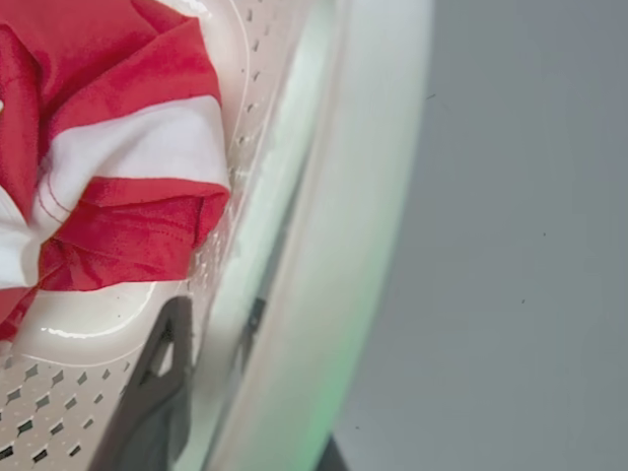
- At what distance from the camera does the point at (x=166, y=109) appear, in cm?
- 19.6 cm
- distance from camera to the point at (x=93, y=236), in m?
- 0.204 m
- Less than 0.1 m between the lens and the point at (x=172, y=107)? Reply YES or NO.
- NO
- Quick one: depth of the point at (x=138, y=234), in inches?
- 8.2 in
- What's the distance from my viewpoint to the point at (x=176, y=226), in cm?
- 21.2 cm
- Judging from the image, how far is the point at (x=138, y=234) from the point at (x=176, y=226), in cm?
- 1.7 cm
